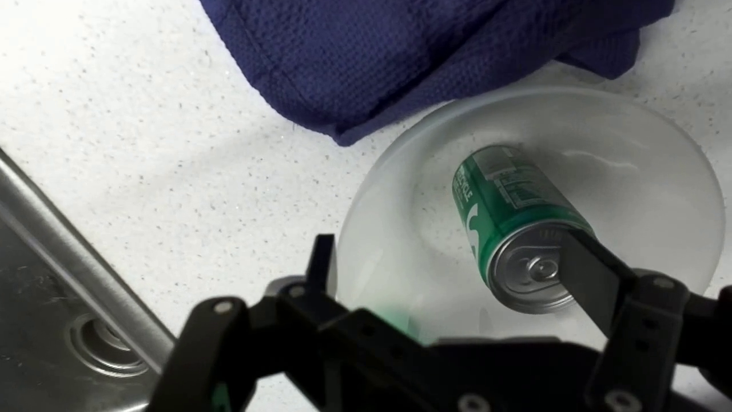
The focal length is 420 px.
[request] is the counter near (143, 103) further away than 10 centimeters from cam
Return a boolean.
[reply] True
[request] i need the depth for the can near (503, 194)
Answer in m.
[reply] 0.215 meters
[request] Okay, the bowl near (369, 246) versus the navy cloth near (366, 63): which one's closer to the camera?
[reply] The navy cloth
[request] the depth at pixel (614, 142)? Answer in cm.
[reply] 27.4 centimeters
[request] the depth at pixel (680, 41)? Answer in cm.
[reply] 25.0 centimeters
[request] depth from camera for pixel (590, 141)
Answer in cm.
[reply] 27.9 centimeters
